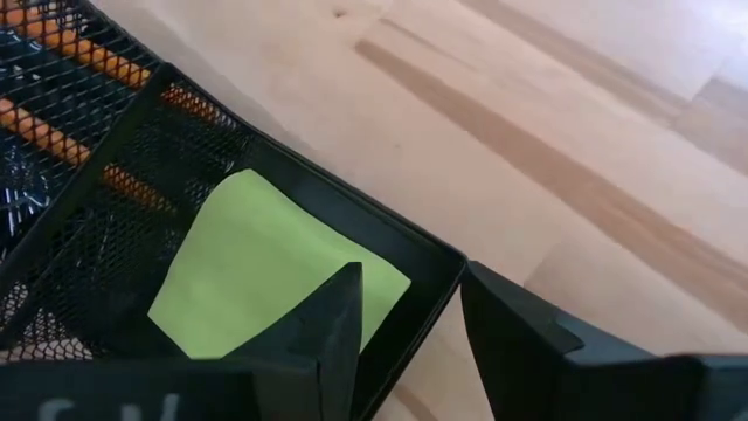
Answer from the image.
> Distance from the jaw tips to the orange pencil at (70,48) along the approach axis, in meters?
About 0.065 m
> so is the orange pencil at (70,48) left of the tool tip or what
Yes
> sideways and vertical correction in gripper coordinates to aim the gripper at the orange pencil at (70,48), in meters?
Left 0.133 m, up 0.064 m
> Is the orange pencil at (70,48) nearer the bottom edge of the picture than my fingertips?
No
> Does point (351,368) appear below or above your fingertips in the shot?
Below
